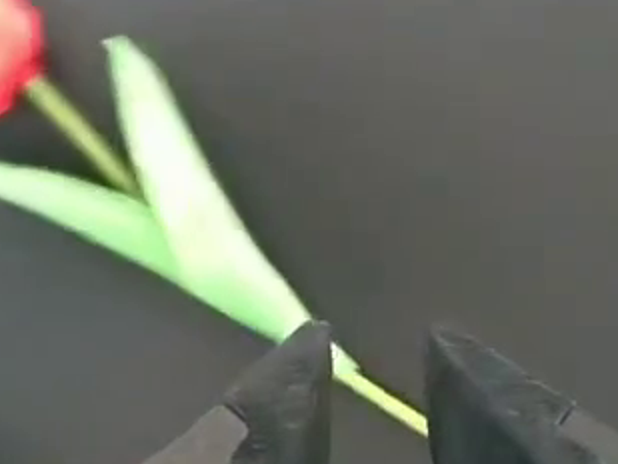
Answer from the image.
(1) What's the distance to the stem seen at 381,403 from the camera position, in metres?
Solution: 0.200 metres
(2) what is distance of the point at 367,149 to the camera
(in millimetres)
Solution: 182 millimetres
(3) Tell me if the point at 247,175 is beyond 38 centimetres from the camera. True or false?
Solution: false
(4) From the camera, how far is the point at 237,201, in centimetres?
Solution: 18.0 centimetres
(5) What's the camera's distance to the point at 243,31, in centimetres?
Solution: 17.2 centimetres
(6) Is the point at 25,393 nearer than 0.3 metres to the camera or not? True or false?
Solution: true
